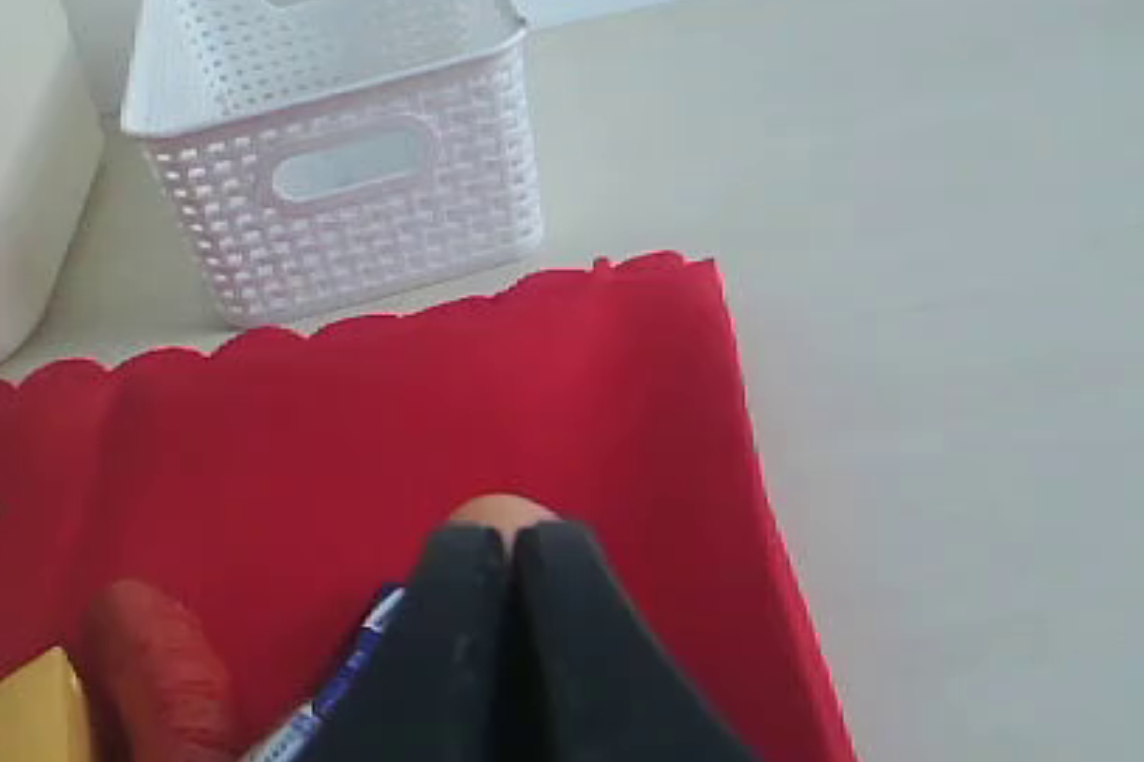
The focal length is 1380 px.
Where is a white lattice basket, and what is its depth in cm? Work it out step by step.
Location: (330, 119)
Endpoints: (149, 153), (520, 59)
Apparent size = √((520 − 149)² + (153 − 59)²) = 383 px
Physical size ≈ 13.0 cm
Depth = focal length × physical size / apparent size = 1380 × 13.0 / 383 = 46.8 cm
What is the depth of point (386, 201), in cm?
49.2
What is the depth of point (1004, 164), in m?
0.51
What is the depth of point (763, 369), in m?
0.44
